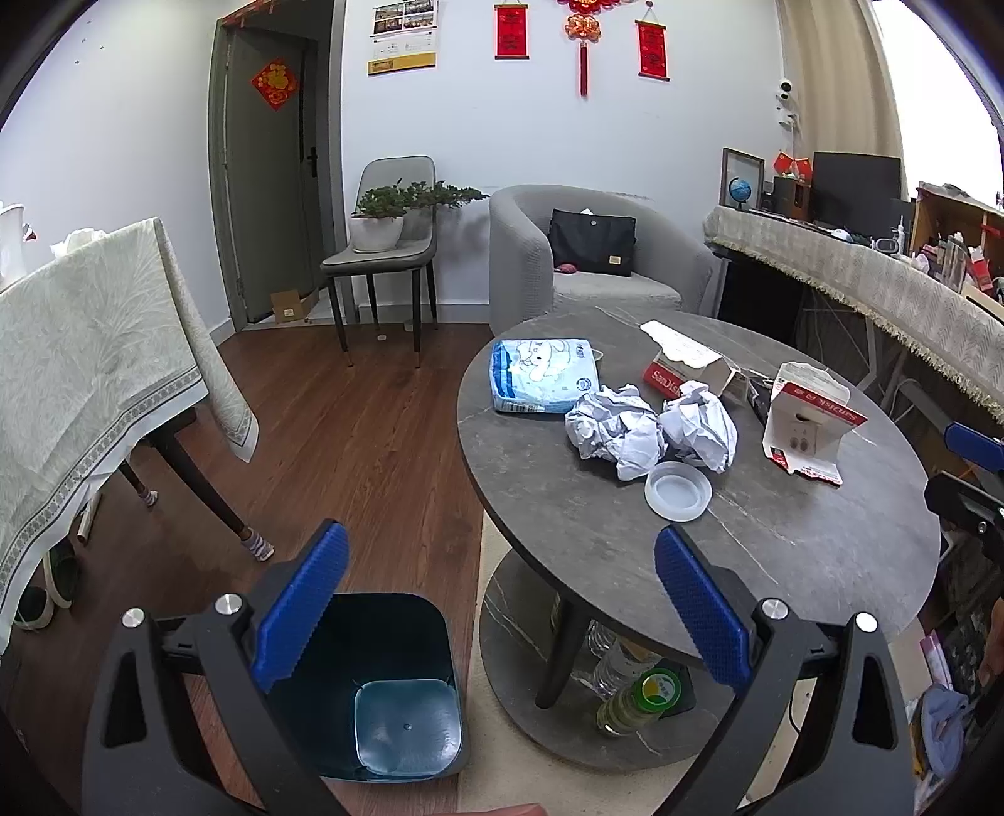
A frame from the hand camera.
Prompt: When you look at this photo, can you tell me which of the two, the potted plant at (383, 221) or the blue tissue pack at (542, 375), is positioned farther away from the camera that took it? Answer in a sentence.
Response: Comparing the potted plant at (383, 221) with the blue tissue pack at (542, 375), the object at greater depth is the potted plant.

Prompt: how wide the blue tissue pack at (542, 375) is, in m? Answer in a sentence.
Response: The real width of the blue tissue pack at (542, 375) is roughly 0.078 meters.

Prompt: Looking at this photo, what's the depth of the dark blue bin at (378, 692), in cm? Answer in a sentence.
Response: The dark blue bin at (378, 692) sits 49.7 centimeters from the camera.

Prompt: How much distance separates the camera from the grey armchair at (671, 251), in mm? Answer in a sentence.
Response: The distance between the lens and the grey armchair at (671, 251) is 1167 millimeters.

